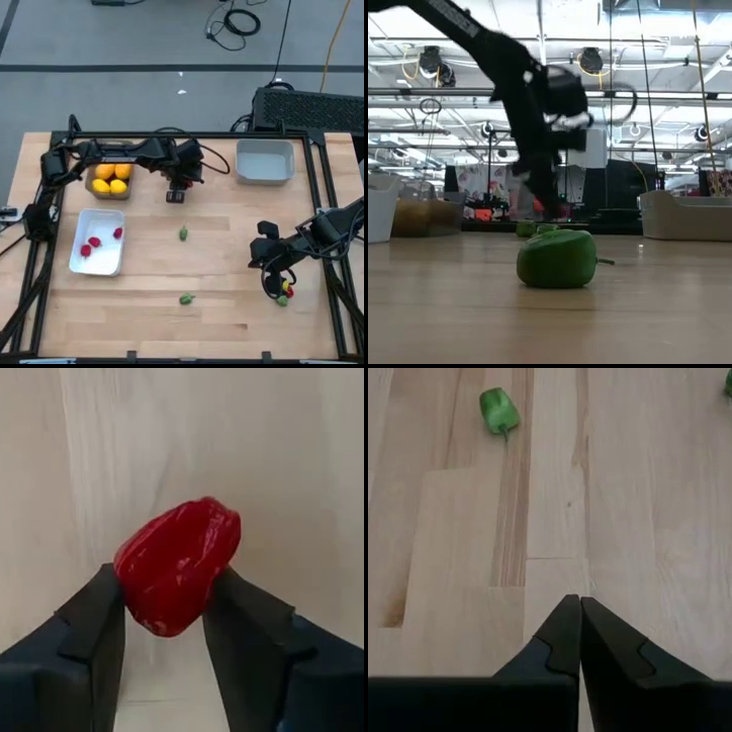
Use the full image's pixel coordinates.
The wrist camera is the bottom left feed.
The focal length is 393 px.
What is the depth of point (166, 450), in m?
0.140
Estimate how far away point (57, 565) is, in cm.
14.9
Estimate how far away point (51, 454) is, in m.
0.147
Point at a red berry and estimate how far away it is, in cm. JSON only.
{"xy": [178, 565], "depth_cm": 9.3}
